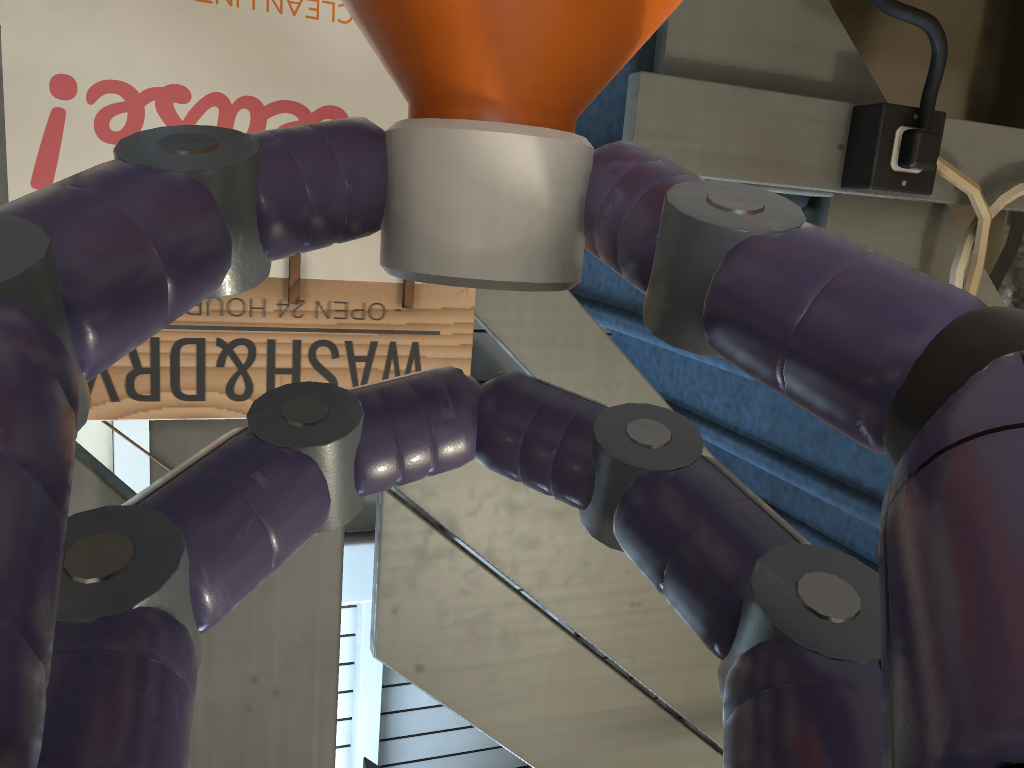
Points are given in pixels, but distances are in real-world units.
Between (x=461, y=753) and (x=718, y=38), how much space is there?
5.964ft

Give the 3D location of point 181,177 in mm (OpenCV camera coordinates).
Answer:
(-43, -27, 107)

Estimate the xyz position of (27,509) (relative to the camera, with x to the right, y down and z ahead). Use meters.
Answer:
(-0.036, 0.009, 0.062)

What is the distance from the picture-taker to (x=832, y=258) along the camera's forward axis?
0.100 metres

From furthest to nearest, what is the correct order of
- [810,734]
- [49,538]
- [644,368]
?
1. [644,368]
2. [810,734]
3. [49,538]

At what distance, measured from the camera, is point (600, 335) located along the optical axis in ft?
2.680

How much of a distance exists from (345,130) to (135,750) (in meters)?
0.089

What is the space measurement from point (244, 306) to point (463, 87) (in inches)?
21.76

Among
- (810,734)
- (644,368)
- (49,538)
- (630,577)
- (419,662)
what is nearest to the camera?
(49,538)

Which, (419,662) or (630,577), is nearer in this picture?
(419,662)

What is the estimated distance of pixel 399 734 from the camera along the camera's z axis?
200.3 centimetres

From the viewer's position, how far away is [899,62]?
195.4 centimetres

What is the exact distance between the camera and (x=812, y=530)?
154.9 cm

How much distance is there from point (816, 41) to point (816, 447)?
1.937 feet

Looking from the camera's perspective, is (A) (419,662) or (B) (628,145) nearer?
(B) (628,145)

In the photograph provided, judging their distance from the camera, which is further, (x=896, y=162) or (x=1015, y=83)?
(x=1015, y=83)

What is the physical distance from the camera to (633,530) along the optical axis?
0.134 meters

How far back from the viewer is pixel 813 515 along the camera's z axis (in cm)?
155.4

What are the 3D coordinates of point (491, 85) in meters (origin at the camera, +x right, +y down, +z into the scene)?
(-0.003, -0.043, 0.119)

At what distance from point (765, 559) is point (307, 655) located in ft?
2.244

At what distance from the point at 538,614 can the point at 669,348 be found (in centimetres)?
45.8

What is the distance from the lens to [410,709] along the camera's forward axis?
2004 mm

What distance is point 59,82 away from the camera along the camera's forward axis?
560 millimetres
